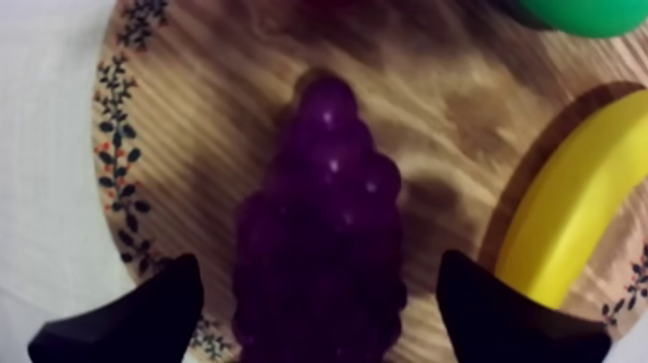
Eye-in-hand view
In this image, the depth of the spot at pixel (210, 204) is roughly 14.6 cm.
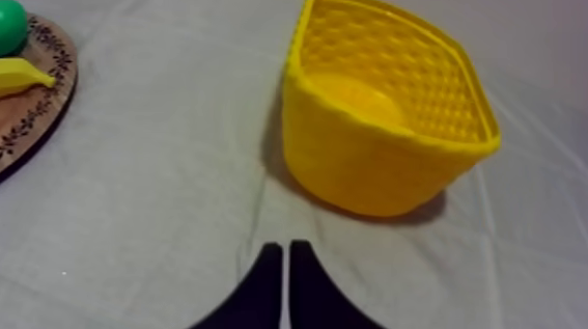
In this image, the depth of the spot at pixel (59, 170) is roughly 28.8 cm.
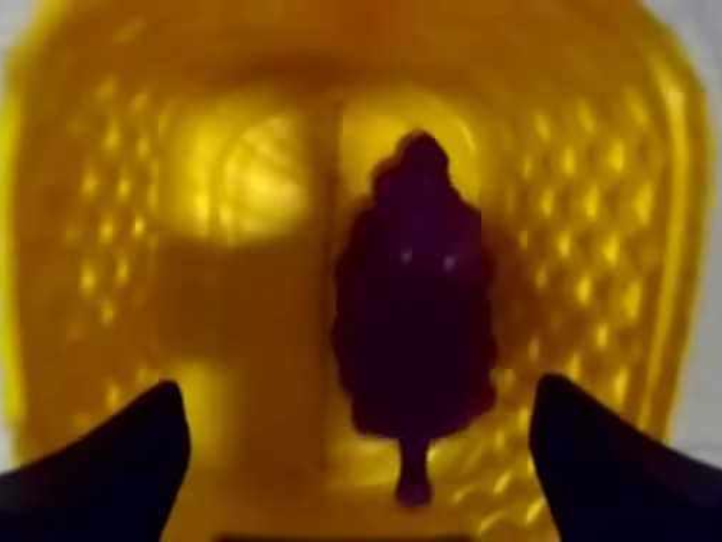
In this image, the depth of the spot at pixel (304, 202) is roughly 21.5 cm.
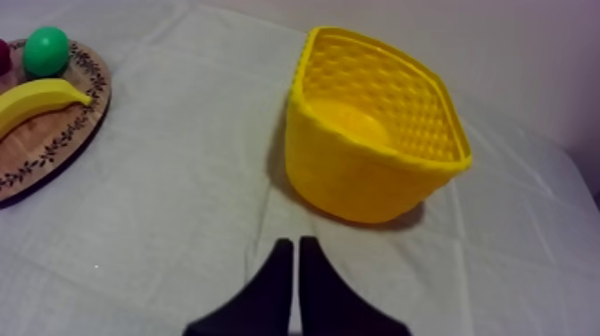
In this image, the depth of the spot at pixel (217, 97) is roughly 40.7 cm.
